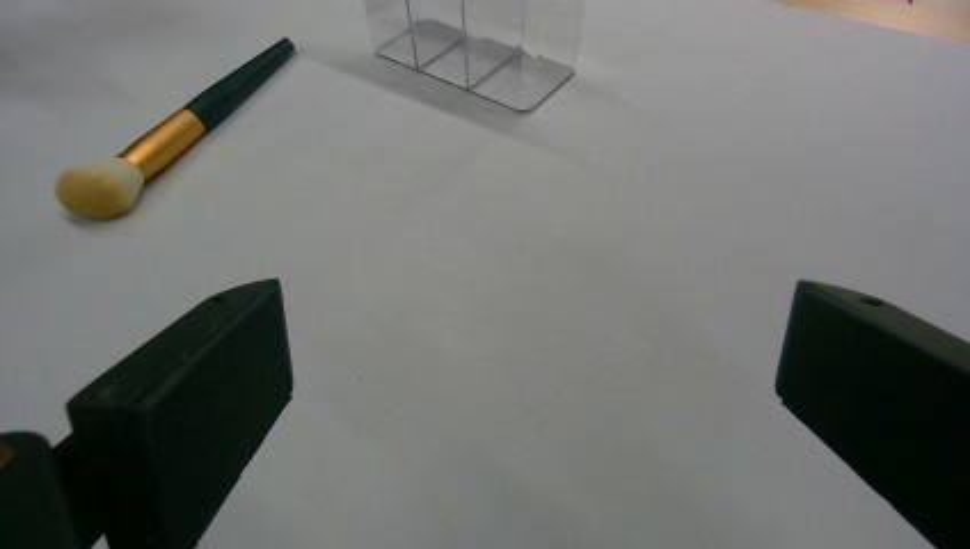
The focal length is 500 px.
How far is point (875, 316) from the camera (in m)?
0.075
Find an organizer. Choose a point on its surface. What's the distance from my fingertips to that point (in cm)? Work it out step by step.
Where the fingertips would meet: pixel (523, 303), depth ≈ 11.2 cm
Organizer: pixel (481, 56), depth ≈ 27.6 cm
Ahead = object depth − fingertip depth = 27.6 − 11.2 = 16.4 cm
Right of the fingertips ≈ -1.0 cm
Down from the fingertips ≈ -12.8 cm
Straight-line distance = √(ahead² + right² + down²) = √(16.4² + (-1.0)² + (-12.8)²) = 20.8 cm
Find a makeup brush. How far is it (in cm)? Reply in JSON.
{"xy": [165, 136], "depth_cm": 26.6}
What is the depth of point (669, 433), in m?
0.175
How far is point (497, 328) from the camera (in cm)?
20.3
